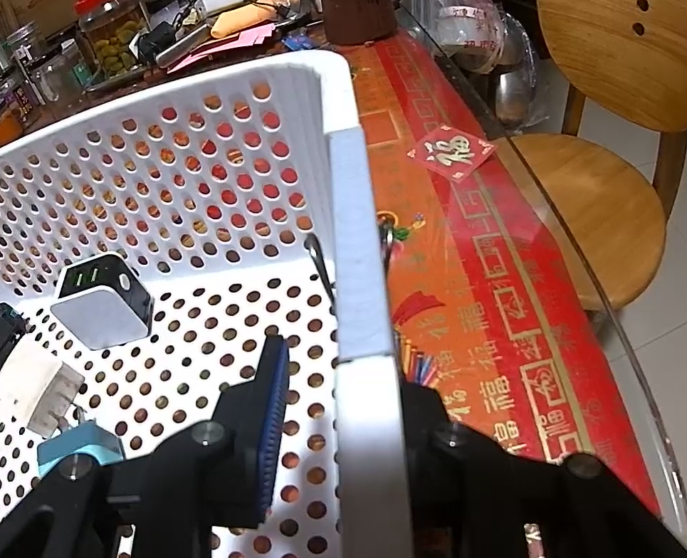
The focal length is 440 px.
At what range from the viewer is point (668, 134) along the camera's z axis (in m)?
0.605

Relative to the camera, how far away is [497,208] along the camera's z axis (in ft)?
0.846

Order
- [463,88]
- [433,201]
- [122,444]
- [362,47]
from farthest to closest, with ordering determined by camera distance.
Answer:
[362,47] > [463,88] > [433,201] > [122,444]

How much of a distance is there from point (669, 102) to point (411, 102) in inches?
22.63

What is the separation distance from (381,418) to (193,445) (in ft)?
0.116

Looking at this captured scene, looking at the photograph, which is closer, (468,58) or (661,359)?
(468,58)

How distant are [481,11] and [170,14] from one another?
1.686 feet

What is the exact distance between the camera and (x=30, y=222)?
0.222 m

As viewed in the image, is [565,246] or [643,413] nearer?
[643,413]

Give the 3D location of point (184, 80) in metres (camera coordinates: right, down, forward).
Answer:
(-0.070, -0.087, 0.169)

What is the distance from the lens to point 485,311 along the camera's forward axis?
0.713ft

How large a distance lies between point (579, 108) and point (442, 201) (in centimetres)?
75.1

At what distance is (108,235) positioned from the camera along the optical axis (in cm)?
23.0

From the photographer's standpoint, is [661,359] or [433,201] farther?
[661,359]

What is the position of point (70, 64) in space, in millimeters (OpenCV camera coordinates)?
(-389, -297, 476)

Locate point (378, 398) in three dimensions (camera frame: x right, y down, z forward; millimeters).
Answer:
(6, 20, 70)

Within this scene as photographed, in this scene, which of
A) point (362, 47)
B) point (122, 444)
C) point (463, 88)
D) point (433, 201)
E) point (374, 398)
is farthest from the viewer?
point (362, 47)

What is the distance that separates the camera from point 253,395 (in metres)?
0.091

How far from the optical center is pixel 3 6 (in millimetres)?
649

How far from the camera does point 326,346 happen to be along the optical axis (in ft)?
0.690

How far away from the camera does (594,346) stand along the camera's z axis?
7.52 inches

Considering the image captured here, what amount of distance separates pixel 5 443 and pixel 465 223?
0.320 metres

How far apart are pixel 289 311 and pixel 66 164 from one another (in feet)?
0.481
